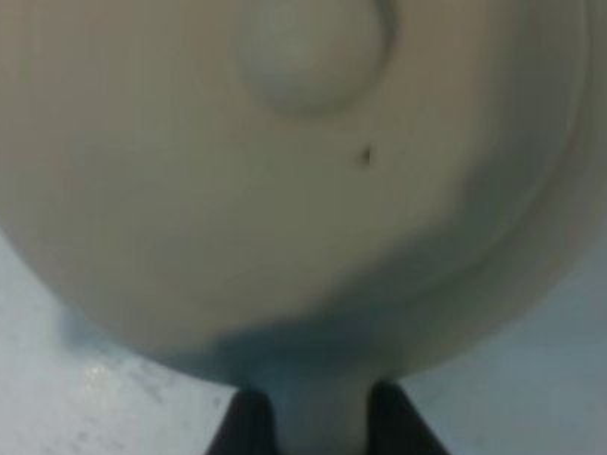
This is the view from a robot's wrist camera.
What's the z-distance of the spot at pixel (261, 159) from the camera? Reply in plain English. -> It's roughly 0.142 m from the lens.
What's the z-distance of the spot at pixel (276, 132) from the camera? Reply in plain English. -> It's roughly 0.142 m from the lens.
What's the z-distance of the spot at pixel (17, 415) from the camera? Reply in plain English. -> It's roughly 0.165 m from the lens.
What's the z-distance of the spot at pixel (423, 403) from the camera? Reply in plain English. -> It's roughly 0.163 m from the lens.
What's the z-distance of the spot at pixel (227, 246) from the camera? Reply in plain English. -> It's roughly 0.143 m from the lens.
